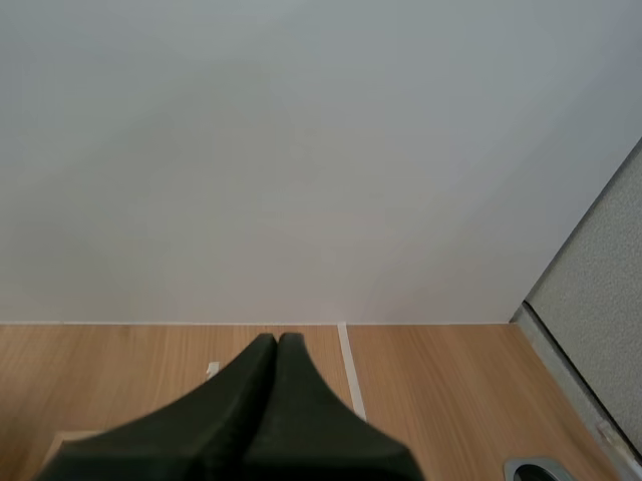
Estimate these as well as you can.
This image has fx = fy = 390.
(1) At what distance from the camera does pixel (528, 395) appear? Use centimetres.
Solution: 47.9
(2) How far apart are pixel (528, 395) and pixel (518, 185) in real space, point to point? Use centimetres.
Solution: 26.4
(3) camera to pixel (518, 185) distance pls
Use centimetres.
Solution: 41.2
